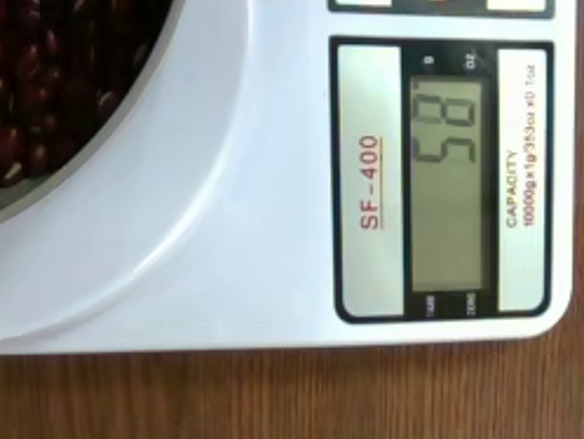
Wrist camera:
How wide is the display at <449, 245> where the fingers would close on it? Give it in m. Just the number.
0.018

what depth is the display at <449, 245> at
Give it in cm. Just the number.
19.1

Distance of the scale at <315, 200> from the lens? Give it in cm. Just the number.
18.4

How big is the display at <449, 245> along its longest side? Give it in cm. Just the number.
5.2

